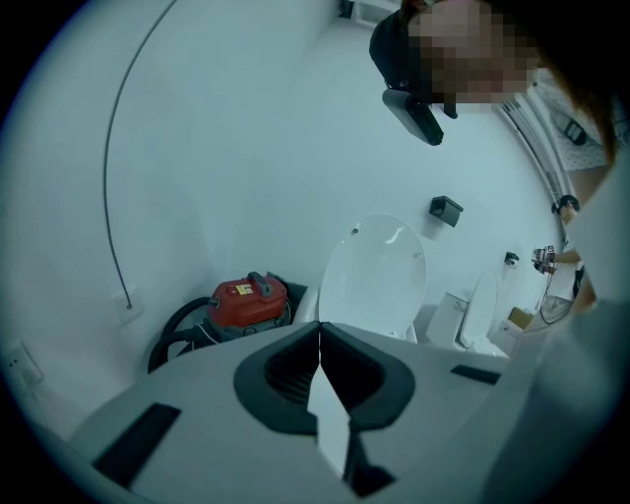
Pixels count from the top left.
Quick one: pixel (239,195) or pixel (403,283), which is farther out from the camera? Pixel (239,195).
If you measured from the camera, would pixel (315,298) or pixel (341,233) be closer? Pixel (315,298).
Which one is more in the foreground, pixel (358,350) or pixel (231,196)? Pixel (358,350).
